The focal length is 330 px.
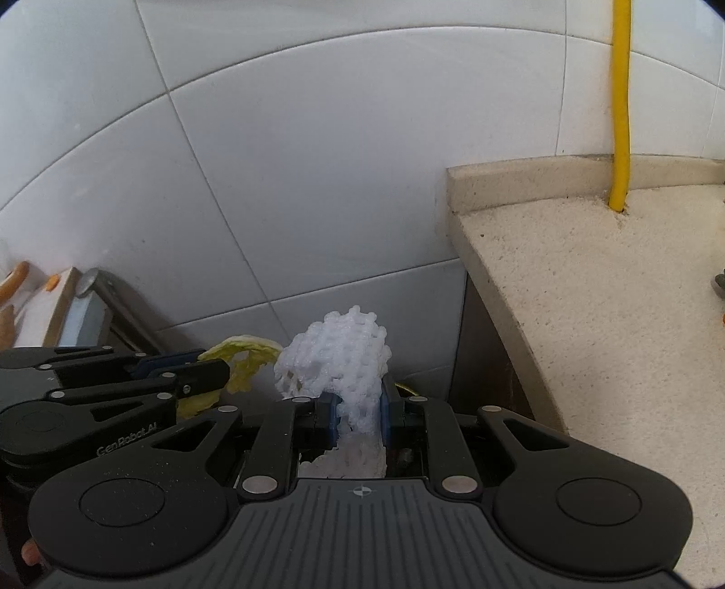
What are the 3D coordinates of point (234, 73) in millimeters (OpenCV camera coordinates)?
(-91, -166, 187)

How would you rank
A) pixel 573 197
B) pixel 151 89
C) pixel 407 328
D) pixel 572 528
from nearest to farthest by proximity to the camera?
pixel 572 528, pixel 151 89, pixel 573 197, pixel 407 328

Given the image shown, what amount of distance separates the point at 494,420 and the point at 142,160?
0.298 m

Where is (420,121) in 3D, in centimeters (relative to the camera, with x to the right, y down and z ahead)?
(4.8, -14.9, 24.2)

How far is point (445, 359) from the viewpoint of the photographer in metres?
0.530

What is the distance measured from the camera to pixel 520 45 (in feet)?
0.624

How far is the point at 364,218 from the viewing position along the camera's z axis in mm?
310

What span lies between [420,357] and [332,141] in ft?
1.173

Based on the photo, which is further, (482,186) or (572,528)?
(482,186)

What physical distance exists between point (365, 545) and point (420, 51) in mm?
275

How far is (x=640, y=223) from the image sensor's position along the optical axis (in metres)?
0.258

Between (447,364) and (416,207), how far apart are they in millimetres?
317

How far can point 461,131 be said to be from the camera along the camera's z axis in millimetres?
252

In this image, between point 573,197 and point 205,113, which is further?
point 573,197

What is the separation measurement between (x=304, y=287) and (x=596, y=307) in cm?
28.6

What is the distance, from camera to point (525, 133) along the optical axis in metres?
0.256

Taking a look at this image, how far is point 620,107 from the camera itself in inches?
8.24

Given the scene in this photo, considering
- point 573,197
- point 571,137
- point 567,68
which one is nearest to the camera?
point 567,68

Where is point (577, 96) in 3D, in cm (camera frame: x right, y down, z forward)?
(20.4, -19.7, 22.4)

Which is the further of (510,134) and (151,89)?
(510,134)

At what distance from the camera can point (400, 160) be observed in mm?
269

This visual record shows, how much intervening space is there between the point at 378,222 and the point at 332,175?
6.8cm

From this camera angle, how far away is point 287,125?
0.229m
